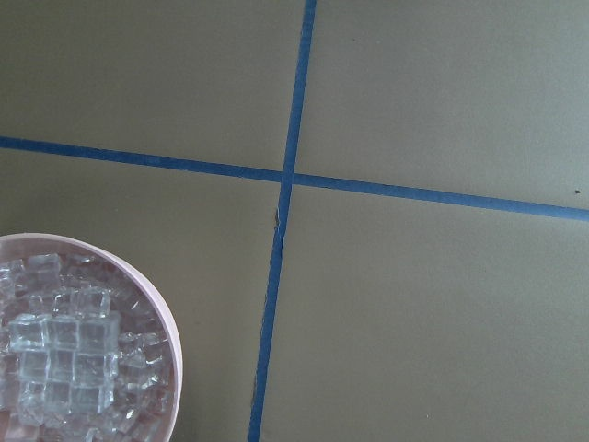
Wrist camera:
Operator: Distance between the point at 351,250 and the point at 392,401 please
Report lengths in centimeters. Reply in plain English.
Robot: I get 14.0 centimeters.
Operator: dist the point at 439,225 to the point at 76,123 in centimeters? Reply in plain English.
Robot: My estimate is 34.2 centimeters.
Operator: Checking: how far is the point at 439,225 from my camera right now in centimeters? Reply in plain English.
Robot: It's 38.5 centimeters away.
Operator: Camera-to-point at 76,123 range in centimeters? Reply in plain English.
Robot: Looks like 38.7 centimeters.
